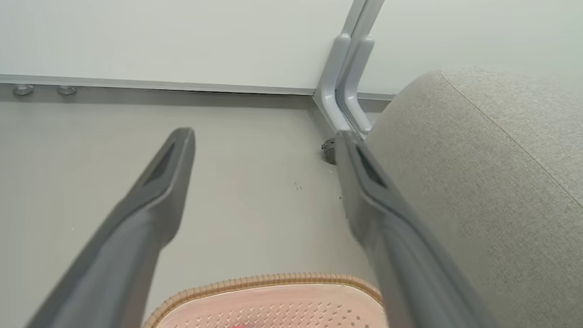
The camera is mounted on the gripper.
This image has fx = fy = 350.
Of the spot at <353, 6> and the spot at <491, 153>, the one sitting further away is the spot at <353, 6>.
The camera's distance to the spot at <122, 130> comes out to 71.0 cm.
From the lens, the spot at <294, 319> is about 48.3 cm away.
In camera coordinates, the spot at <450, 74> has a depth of 54.8 cm.
